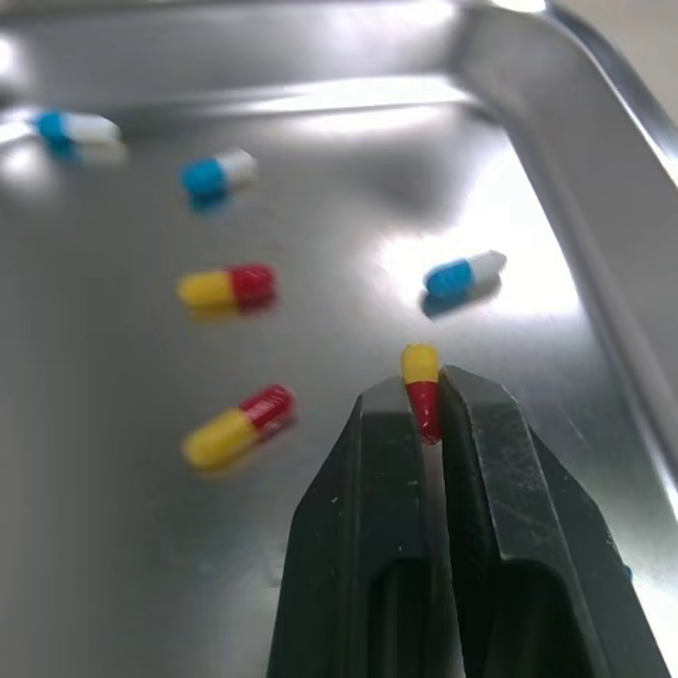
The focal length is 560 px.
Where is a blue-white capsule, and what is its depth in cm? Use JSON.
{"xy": [461, 276], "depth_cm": 13.4}
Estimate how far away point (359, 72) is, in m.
0.179
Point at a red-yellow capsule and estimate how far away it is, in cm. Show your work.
Position in the image: (266, 413)
Opposite edges: (190, 461), (291, 394)
Size in pixels = sqrt((291 - 190)^2 + (461 - 394)^2) = 121 px
Real size: about 2.4 cm
Depth = focal length * real size / size in pixels = 560 * 2.4 / 121 = 11.1 cm
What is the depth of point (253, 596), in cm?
9.6
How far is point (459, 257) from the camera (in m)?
0.142
